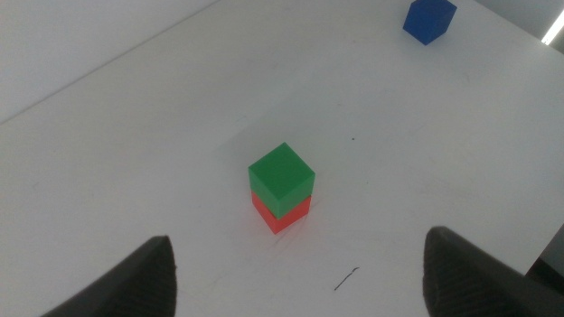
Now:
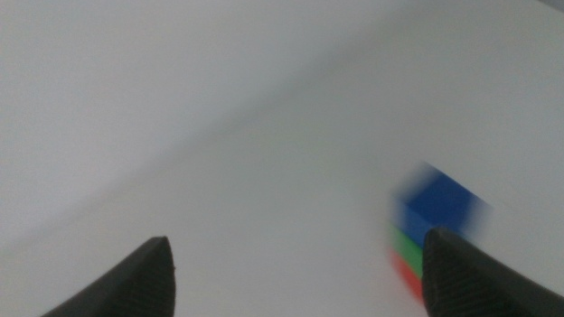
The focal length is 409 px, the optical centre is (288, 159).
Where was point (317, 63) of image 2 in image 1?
[186, 12]
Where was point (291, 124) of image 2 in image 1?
[162, 79]
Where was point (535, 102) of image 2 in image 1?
[391, 52]
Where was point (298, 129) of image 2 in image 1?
[170, 84]
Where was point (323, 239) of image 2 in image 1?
[200, 196]
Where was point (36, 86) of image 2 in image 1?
out of view
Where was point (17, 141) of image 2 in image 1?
out of view
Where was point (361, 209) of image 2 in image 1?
[238, 162]
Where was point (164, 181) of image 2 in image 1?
[16, 148]
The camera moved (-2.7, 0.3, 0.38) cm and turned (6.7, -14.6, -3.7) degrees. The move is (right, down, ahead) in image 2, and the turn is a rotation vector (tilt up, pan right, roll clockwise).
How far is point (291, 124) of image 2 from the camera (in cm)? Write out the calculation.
Same point in image 1: (162, 79)
Lens distortion: small
Without the rotation = (162, 79) rotated by (-6.7, 14.6, 3.7) degrees = (275, 126)
Parallax in x = 275 − 291 = -16 px
Pixels from centre = 275 − 288 = -13 px
Depth = (focal length × move right − pixels from centre × move ahead) ÷ parallax = (409 × (-2.7) − (-13) × 0.38) ÷ (-16) = (-1104.3 − (-4.94)) ÷ (-16) = -1099.36 ÷ (-16) = 68.7 cm
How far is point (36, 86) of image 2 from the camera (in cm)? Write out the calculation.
Same point in image 1: out of view, so can't triangulate
Depth by eye ≈ 48.0 cm
